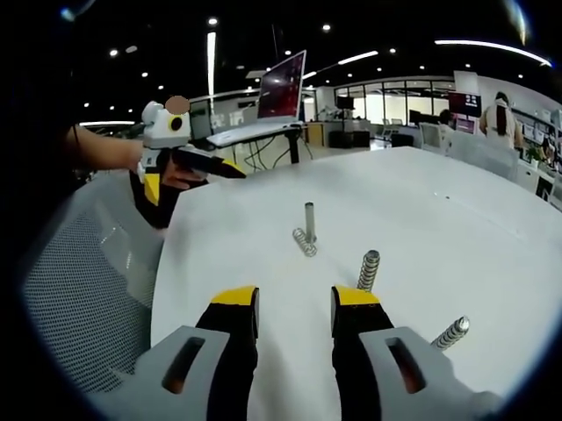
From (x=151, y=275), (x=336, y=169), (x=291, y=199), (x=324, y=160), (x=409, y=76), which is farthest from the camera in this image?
(x=409, y=76)

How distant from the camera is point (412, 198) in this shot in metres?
0.347

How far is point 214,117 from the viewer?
4.707 metres

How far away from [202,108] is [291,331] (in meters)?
5.864

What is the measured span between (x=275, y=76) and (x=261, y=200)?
1.684 ft

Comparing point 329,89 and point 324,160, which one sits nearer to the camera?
point 324,160

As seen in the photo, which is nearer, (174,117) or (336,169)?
(174,117)

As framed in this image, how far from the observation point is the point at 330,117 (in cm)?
490.4

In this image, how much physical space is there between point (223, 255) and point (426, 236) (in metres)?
0.311

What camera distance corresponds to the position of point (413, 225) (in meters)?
0.262

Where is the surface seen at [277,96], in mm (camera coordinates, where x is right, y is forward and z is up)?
(-41, 589, 397)

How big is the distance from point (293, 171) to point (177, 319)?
0.531 m

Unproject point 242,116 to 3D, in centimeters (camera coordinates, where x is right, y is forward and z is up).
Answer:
(-131.0, 481.4, 258.9)

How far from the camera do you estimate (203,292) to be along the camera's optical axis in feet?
0.623

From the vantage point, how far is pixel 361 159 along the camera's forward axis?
0.681 meters

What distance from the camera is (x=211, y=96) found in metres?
4.509

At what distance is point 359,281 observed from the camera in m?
0.168

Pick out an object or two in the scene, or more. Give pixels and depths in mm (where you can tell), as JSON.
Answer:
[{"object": "loose spring", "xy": [305, 241], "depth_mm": 258}, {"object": "bare pin", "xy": [309, 222], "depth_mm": 250}, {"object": "grey mesh chair", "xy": [97, 281]}]
